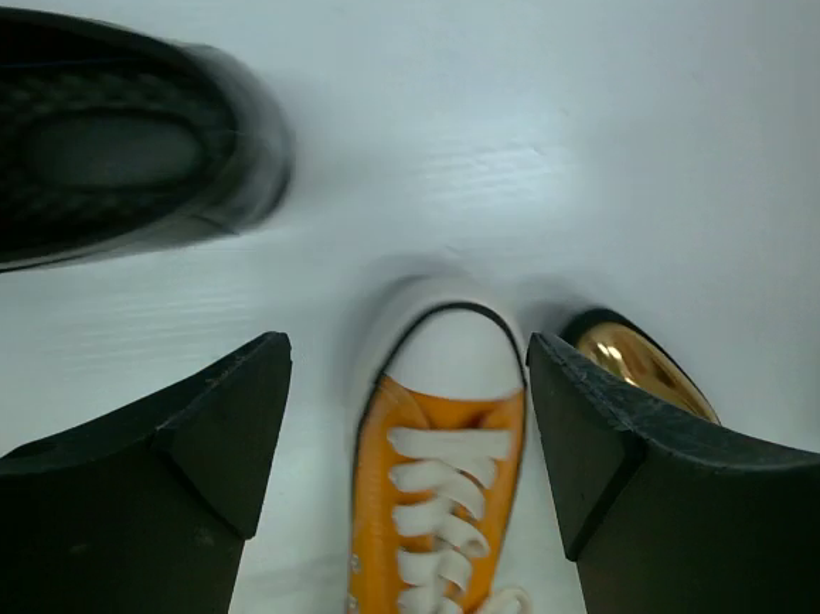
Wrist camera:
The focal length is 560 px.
Q: In this photo, which way should my eyes move to go from the glossy black shoe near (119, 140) to the orange sneaker, left or right?
A: right
Q: If the picture were rotated 90 degrees clockwise, would the glossy black shoe appear above or below the orange sneaker?
A: above
Q: Reading the picture as a north-up map, is the orange sneaker further north than the glossy black shoe?
A: no
Q: If fog creeps into the image from the top edge, which of the glossy black shoe or the orange sneaker is swallowed first?
A: the glossy black shoe
